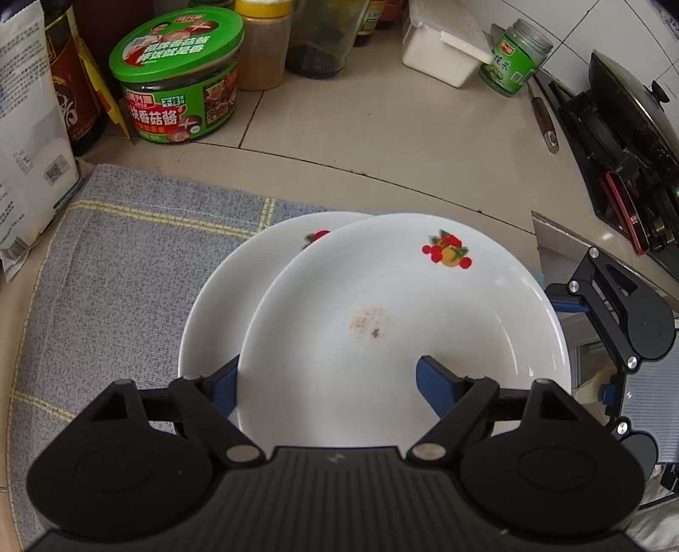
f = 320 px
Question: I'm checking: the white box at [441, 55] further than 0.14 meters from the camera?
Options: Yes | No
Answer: Yes

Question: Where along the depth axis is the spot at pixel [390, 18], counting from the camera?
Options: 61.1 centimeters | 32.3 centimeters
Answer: 32.3 centimeters

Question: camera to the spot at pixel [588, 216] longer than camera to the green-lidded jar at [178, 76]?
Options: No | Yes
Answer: Yes

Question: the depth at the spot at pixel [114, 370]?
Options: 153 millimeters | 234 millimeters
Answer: 153 millimeters

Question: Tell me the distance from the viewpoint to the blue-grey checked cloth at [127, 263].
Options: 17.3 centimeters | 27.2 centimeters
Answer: 17.3 centimeters

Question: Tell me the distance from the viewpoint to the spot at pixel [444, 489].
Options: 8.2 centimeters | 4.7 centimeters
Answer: 4.7 centimeters

